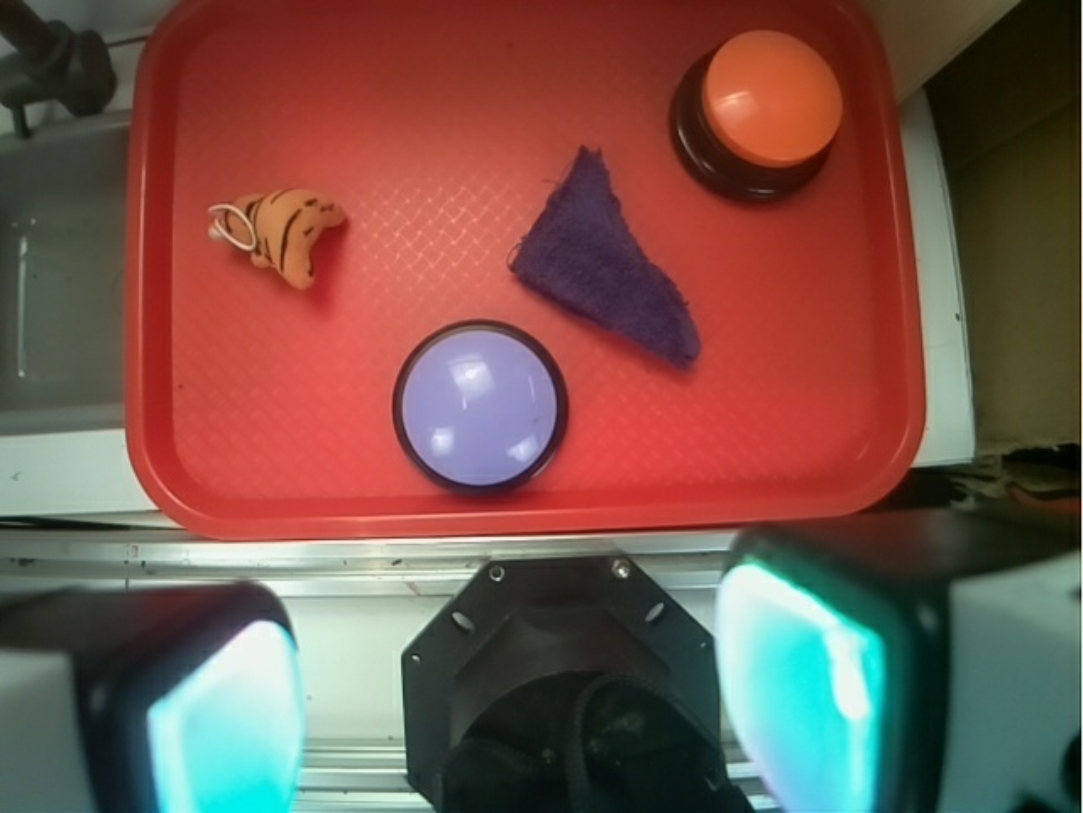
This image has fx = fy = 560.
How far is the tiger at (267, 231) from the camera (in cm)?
28.7
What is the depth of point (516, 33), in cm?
30.1
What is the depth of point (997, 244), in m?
0.28
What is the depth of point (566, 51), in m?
0.30
